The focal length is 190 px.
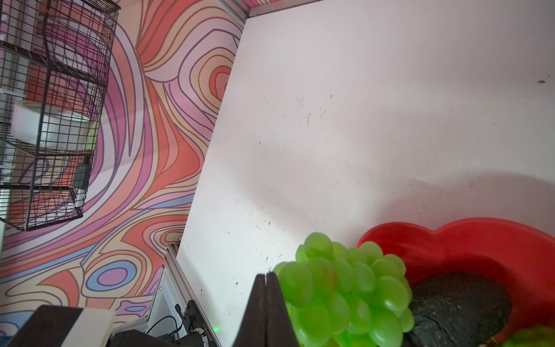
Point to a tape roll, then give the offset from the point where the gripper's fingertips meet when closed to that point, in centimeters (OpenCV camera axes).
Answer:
(48, 123), offset (-31.5, -11.8, 18.6)

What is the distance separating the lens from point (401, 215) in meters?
0.243

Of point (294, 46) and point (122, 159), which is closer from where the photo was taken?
point (294, 46)

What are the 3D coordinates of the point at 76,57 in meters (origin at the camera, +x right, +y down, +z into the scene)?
(-0.376, -0.214, 0.383)

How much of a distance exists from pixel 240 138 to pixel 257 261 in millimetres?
268

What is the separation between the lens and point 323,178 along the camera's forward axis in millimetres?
321

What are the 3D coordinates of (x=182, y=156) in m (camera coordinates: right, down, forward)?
(-0.262, -0.046, 0.608)

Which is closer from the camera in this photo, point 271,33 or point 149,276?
point 271,33

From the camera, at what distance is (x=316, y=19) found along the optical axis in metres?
0.372

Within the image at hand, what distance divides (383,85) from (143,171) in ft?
1.944

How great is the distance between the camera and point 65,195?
42.6 cm

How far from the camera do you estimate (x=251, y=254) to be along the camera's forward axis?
1.335 ft

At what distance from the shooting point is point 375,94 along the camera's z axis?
283mm

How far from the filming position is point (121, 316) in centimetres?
65.4

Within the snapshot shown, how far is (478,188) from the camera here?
0.202 metres

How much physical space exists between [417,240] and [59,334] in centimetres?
29.9

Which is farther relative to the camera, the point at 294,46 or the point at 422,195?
the point at 294,46

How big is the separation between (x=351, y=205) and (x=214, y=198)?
35.9 cm
